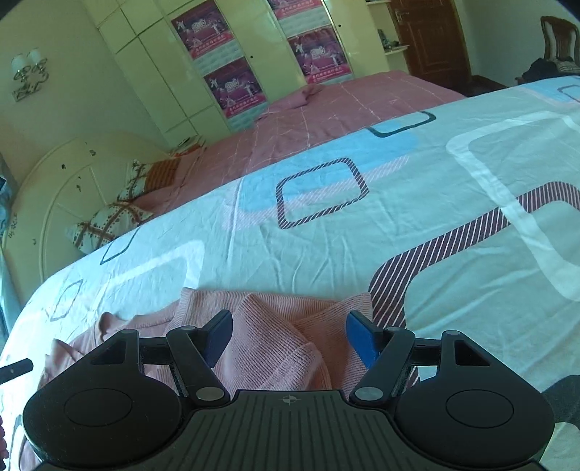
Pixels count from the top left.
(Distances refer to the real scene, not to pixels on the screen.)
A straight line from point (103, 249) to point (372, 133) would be 60.0 cm long.
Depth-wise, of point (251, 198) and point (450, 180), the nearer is point (450, 180).
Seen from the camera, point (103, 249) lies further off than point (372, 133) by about 15.9 cm.
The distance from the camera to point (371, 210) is 25.4 cm.
